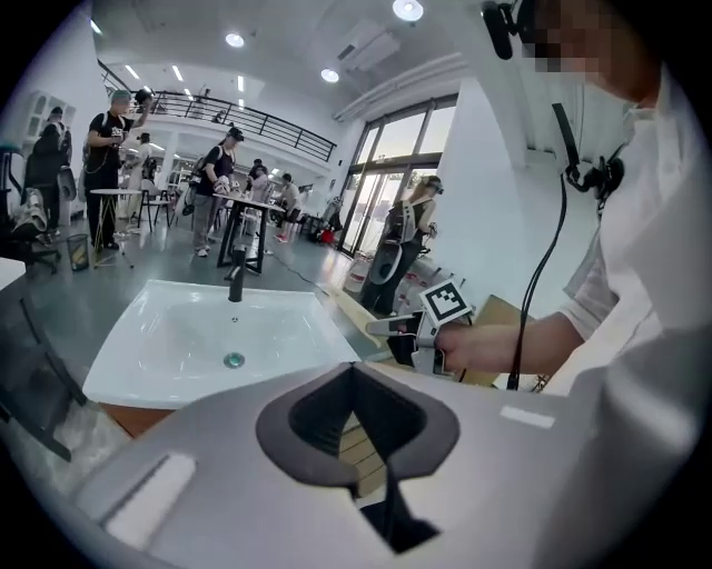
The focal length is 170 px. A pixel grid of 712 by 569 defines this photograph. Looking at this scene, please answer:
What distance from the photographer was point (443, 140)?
246.6 centimetres

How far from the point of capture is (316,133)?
15.006ft

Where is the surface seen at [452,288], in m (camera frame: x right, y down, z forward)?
(0.162, 0.010, 0.253)

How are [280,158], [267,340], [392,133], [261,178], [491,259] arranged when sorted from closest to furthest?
[267,340] < [491,259] < [261,178] < [392,133] < [280,158]

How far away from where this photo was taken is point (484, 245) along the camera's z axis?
1.776 m

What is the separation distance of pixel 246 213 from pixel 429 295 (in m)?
3.718

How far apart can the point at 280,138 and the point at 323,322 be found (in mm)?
6379

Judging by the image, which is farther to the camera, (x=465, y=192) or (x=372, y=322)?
(x=465, y=192)

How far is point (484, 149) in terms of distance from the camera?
5.403ft

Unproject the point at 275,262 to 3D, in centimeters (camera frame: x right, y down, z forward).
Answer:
(-110.4, -27.9, 222.6)

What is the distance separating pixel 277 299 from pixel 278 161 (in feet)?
20.457

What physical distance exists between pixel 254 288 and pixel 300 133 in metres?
5.794

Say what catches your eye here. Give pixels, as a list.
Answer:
- basin (167, 332)

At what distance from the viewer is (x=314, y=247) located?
13.146 ft

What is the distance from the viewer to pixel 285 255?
2.690 meters

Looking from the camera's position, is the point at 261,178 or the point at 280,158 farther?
the point at 280,158

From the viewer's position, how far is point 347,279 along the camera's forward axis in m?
2.277

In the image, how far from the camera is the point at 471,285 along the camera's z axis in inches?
74.41
